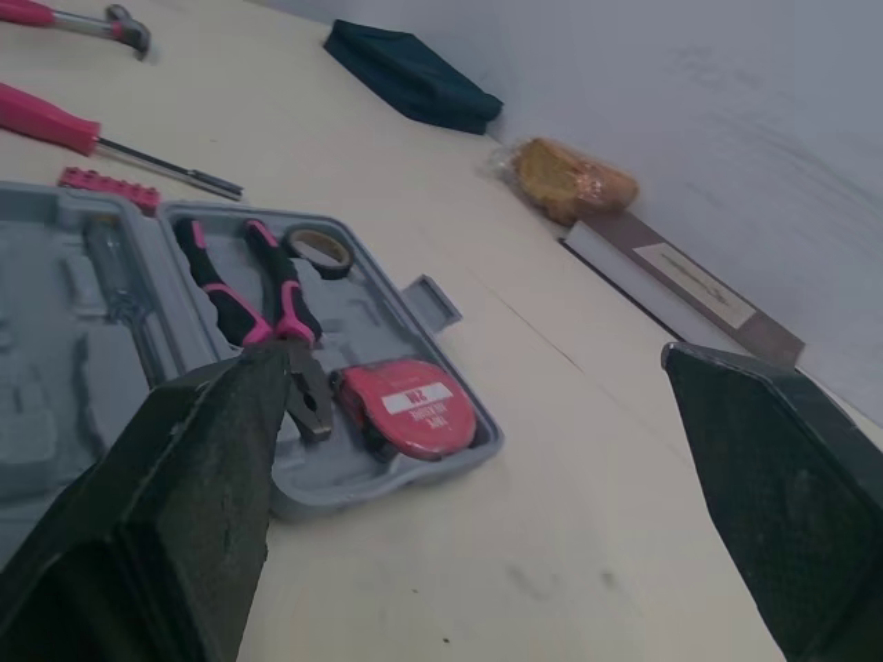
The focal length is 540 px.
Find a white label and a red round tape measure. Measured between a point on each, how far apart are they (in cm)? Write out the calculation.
White label: at (672, 262), depth ≈ 61.6 cm
Red round tape measure: at (406, 400), depth ≈ 25.1 cm
Difference across the image ≈ 30.1 cm
Depth difference = 61.6 − 25.1 = 36.5 cm
Distance = √(difference across the image² + depth difference²) = √(30.1² + 36.5²) = 47.3 cm
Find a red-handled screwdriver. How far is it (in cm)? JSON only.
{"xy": [29, 116], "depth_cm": 30.5}
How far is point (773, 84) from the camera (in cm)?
62.1
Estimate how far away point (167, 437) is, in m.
0.061
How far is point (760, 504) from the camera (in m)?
0.071
